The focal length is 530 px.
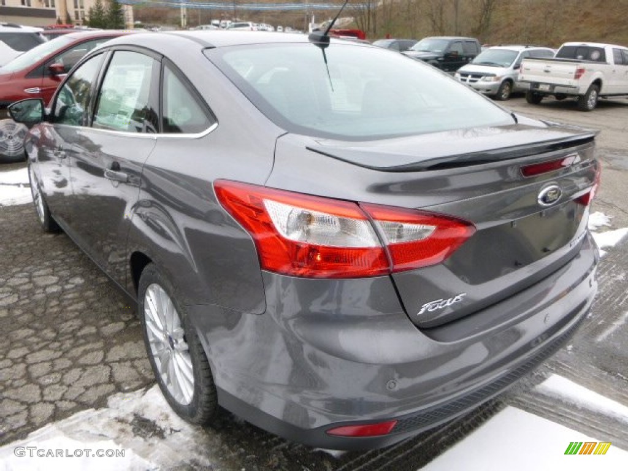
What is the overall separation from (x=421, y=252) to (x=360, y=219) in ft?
0.74

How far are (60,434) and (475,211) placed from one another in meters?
1.97

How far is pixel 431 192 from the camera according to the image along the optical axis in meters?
1.62

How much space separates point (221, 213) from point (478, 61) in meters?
17.1

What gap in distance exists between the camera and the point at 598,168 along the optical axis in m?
2.32

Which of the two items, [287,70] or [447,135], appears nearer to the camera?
[447,135]

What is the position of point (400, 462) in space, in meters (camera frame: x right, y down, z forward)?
(0.36, 0.94, 2.18)

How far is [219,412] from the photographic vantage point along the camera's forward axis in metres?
2.18

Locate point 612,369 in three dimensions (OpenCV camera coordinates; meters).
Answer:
(1.60, 0.72, 2.84)

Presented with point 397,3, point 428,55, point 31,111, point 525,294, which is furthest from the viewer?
point 397,3

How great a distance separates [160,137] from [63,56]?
6.74m

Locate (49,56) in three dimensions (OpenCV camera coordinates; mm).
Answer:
(-3904, -2637, 7797)

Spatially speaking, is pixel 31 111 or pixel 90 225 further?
pixel 31 111

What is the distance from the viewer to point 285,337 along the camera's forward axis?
1648 millimetres

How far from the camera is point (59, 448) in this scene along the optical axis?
7.29 ft

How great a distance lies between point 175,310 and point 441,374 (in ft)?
3.65

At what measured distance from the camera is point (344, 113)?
225 centimetres

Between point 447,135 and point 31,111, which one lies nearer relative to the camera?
point 447,135

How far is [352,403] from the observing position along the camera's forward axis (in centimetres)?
161

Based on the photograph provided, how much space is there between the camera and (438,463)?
2.17m

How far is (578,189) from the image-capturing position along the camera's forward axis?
2.08 m

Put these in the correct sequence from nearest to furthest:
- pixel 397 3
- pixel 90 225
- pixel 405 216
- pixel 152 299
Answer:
pixel 405 216, pixel 152 299, pixel 90 225, pixel 397 3

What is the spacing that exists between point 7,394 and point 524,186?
8.25 ft
